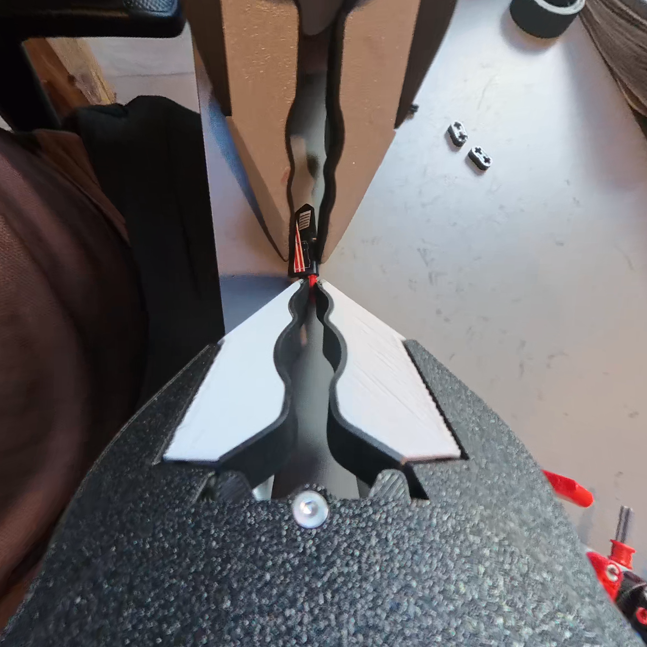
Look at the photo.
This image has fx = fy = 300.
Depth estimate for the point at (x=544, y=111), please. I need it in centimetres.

19.7 centimetres

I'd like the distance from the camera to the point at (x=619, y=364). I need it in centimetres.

17.0 centimetres

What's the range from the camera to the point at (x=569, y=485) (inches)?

5.2 inches

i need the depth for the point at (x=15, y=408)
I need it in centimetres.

13.1 centimetres

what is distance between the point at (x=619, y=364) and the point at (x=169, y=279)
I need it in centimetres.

28.9 centimetres

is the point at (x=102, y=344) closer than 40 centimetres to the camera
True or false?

True

